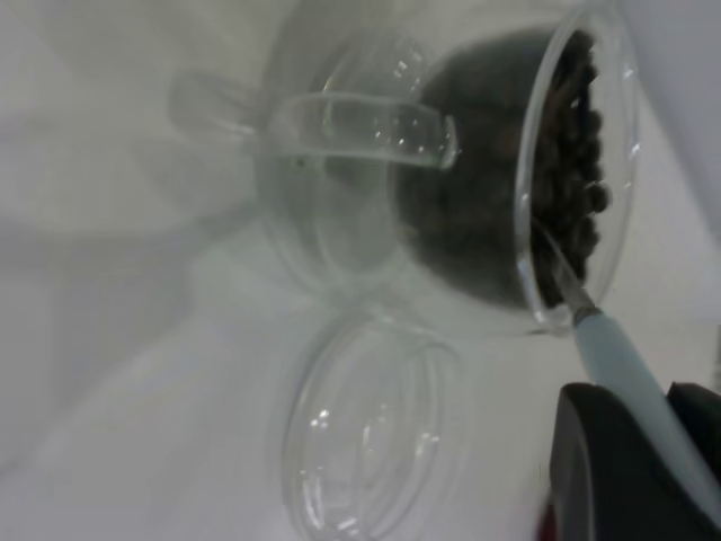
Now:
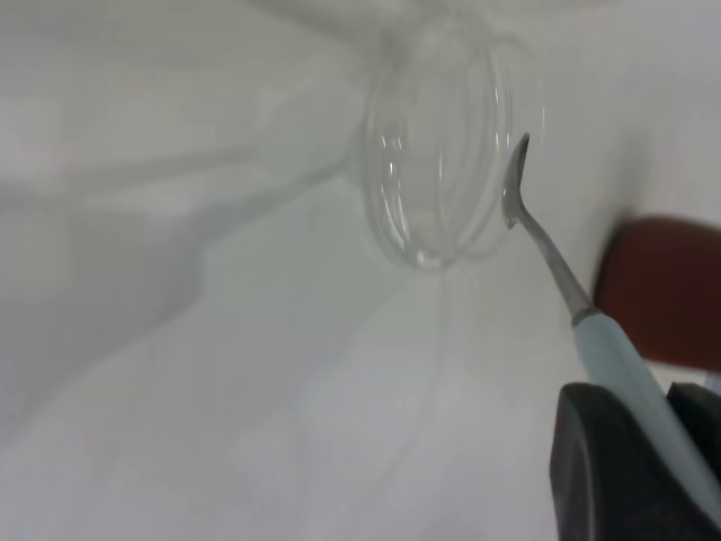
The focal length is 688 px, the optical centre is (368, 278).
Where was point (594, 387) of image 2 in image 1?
on the gripper
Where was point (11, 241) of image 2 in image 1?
out of view
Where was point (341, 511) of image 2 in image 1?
out of view
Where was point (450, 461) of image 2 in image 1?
out of view
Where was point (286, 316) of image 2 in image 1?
out of view
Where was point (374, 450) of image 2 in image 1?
out of view
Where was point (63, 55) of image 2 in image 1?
out of view
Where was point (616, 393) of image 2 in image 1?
on the gripper
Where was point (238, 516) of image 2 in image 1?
out of view
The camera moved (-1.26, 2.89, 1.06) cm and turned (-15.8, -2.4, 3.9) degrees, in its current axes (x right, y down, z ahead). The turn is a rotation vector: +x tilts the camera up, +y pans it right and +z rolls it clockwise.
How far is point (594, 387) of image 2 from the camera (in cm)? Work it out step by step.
Match in image 1: it moves with the camera, so can't triangulate
Estimated depth ≈ 12.2 cm
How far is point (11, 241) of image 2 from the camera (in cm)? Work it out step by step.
Match in image 1: out of view, so can't triangulate
Estimated depth ≈ 14.3 cm
